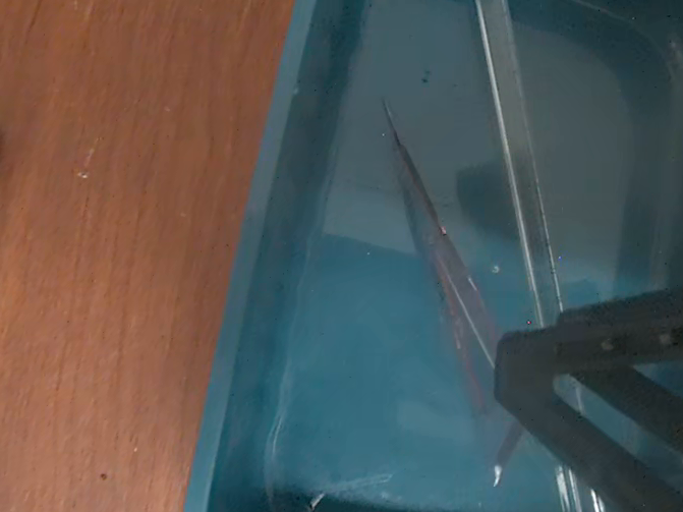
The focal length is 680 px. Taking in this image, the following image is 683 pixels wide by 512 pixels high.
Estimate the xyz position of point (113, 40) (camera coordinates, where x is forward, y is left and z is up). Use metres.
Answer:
(0.257, 0.073, 0.070)

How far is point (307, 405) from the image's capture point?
0.821ft

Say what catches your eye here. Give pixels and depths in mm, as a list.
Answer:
- storage box (260, 198): 188 mm

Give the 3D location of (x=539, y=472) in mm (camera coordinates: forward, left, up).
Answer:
(249, -75, -76)

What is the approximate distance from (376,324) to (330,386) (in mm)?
25

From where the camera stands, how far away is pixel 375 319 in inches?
9.89

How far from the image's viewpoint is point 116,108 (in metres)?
0.256

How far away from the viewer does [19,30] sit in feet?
0.841

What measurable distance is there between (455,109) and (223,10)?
88 mm

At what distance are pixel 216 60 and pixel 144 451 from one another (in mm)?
127

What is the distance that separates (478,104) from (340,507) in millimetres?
145

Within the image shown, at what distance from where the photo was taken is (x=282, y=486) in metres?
0.249

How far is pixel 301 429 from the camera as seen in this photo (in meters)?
0.250

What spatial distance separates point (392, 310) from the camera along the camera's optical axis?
25.1 centimetres

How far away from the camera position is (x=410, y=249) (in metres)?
0.252
